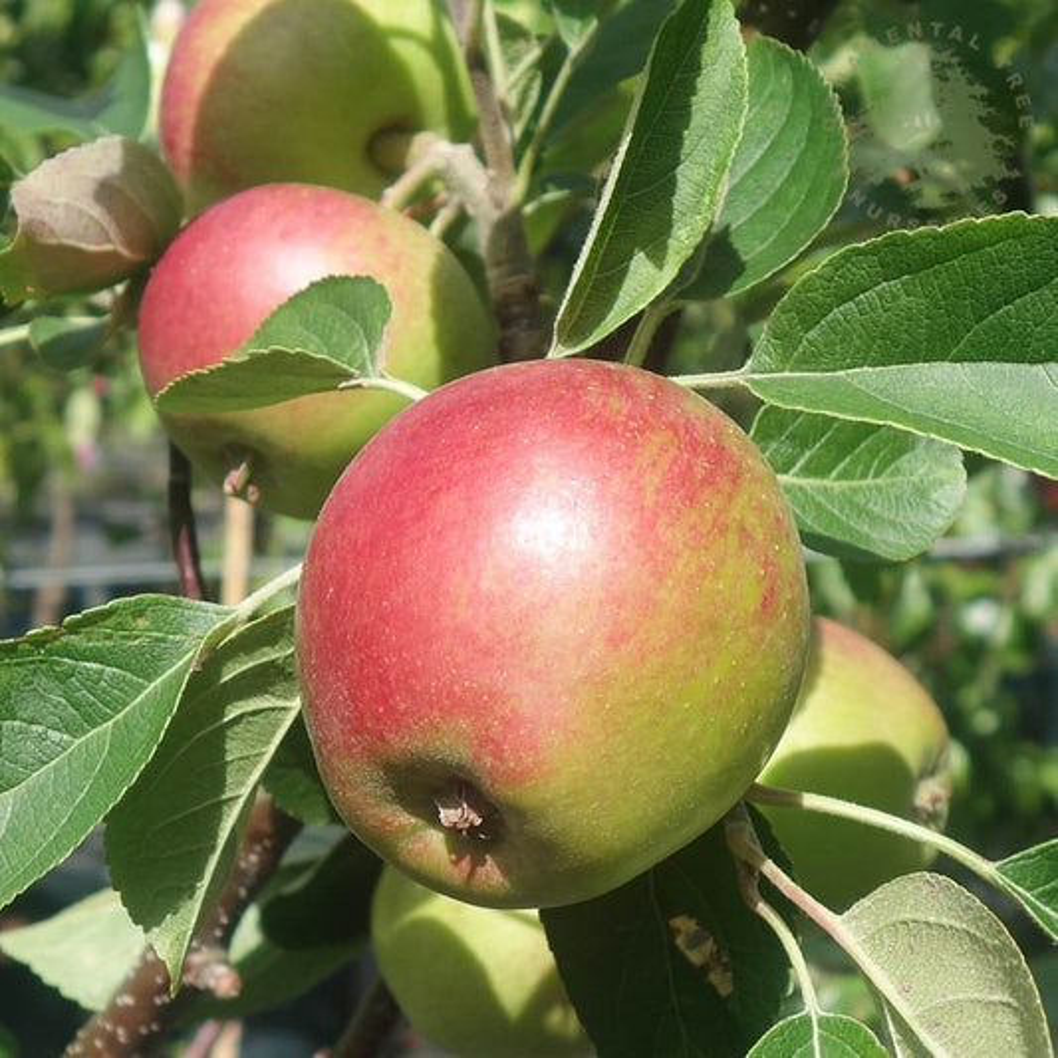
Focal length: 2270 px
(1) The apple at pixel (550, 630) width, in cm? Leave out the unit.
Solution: 7.1
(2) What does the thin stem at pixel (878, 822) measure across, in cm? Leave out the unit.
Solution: 0.2
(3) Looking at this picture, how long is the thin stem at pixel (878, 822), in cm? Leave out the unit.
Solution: 3.8
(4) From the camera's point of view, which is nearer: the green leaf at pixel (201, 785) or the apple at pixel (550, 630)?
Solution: apple
